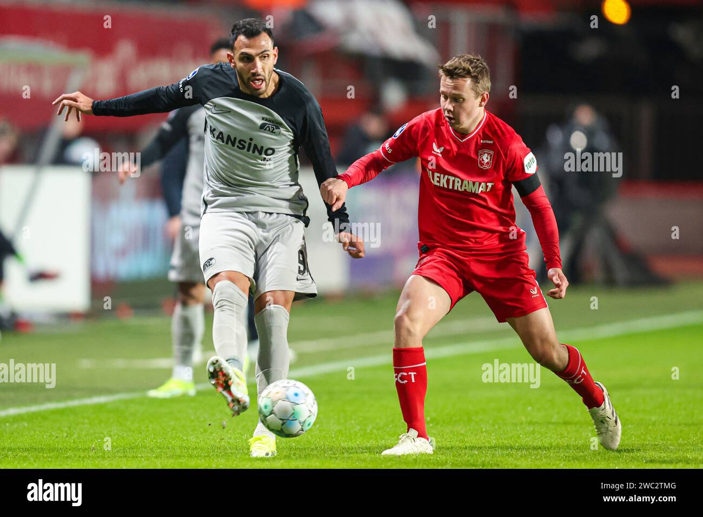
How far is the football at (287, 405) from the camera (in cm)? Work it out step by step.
Opposite edges: (257, 408), (318, 408)
Real size ≈ 29.5 cm
Size in pixels = 318 − 257 = 61 px
Focal length ≈ 1290 px
Depth = focal length × real size / size in pixels = 1290 × 29.5 / 61 = 623.9 cm
